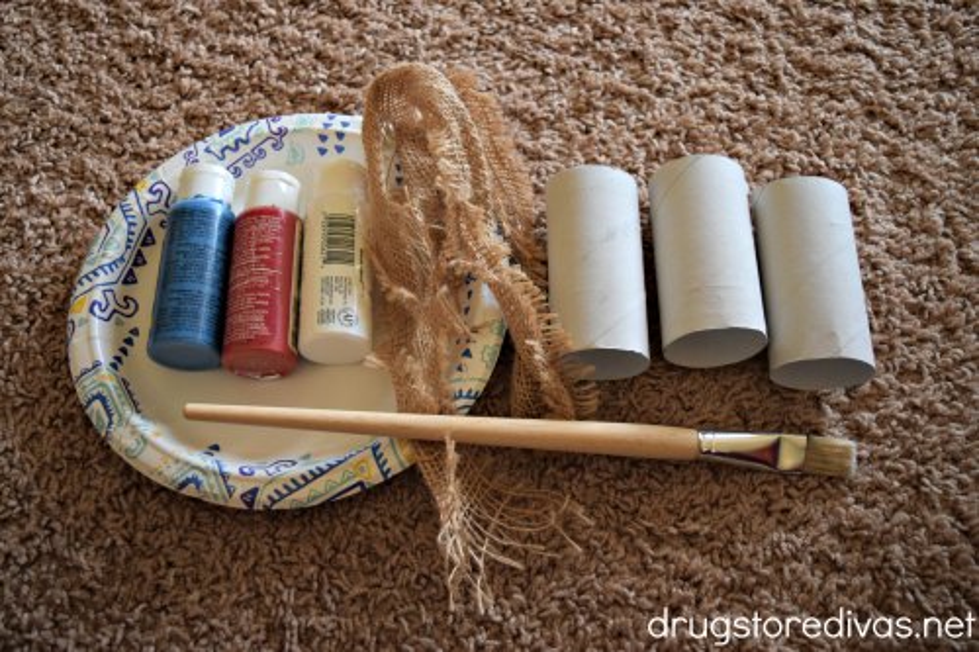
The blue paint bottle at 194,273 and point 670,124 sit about 253 millimetres from each other.
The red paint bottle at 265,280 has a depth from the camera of 519 millimetres.
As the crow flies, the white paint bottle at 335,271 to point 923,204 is 294 millimetres.
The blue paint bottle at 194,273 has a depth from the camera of 522 millimetres.
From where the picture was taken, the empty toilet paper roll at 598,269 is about 515 millimetres away.
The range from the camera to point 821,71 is 609 millimetres.
